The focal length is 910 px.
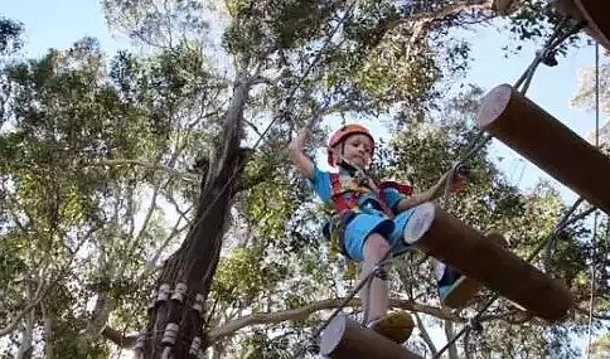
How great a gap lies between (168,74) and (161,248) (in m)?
1.52

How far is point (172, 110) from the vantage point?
794 centimetres

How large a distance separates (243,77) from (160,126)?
2.74 ft

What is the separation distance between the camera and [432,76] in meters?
7.42

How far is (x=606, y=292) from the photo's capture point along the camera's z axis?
6907 mm

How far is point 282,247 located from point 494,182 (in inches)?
72.0

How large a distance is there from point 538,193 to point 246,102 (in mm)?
2922

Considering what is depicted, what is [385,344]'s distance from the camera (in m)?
2.23

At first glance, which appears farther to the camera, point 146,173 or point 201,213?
point 146,173

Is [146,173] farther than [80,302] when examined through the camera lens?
Yes

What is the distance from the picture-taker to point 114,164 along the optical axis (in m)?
7.66

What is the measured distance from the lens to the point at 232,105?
24.0 ft

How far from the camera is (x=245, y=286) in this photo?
24.1 feet

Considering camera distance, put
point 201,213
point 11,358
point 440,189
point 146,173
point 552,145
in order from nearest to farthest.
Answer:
point 552,145 → point 440,189 → point 201,213 → point 11,358 → point 146,173

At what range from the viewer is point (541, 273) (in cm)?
218

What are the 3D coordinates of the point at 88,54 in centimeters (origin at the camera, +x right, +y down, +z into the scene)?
(-210, -121, 882)

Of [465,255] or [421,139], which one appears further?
[421,139]

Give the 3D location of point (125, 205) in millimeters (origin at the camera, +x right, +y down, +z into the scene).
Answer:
(-1612, 237, 8139)

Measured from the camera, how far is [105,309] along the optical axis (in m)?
6.73

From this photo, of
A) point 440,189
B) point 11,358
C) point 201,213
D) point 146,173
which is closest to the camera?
point 440,189

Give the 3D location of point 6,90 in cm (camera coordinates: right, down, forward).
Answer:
(-247, -74, 750)

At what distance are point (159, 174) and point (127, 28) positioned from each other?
76.3 inches

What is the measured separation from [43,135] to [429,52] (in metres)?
3.14
